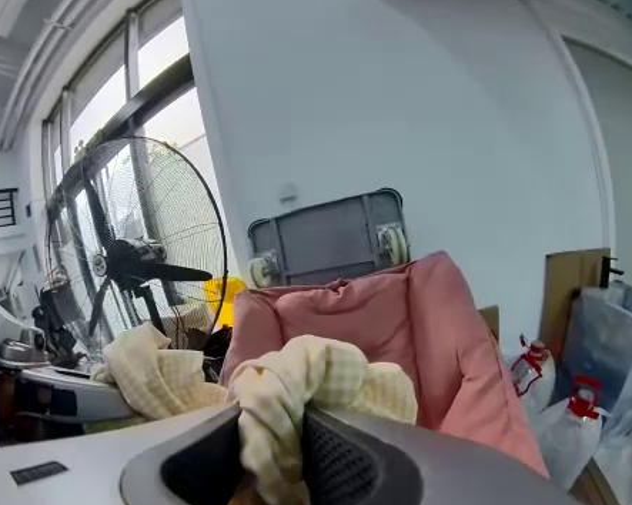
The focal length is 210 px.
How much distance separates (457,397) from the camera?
372 mm

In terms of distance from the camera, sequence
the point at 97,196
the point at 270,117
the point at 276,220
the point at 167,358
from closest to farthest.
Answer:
the point at 167,358, the point at 97,196, the point at 276,220, the point at 270,117

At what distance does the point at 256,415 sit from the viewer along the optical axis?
0.08 m

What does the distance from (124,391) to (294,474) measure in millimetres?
126

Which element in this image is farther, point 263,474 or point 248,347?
point 248,347

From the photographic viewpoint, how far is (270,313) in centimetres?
60.3

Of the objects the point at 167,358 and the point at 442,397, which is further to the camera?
the point at 442,397

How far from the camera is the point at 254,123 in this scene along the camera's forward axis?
1.13 metres

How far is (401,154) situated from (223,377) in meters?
1.20

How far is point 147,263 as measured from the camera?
52.8 centimetres

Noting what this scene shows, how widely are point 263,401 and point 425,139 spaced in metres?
1.29

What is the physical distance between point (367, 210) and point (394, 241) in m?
0.22

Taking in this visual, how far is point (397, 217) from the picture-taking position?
0.89 m

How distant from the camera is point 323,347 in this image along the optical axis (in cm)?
10.4

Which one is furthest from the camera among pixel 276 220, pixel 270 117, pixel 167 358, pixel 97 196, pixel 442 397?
pixel 270 117

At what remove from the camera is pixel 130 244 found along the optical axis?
0.53 meters

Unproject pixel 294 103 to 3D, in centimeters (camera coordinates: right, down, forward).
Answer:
(-8.5, -81.0, 109.2)

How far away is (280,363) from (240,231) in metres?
1.19

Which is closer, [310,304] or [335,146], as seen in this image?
[310,304]

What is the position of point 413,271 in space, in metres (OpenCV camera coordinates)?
(0.275, 0.048, 0.606)

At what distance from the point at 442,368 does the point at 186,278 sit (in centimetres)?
68.1

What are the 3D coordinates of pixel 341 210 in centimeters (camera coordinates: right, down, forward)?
(11.0, -17.9, 94.1)

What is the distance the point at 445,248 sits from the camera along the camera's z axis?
1.07 meters
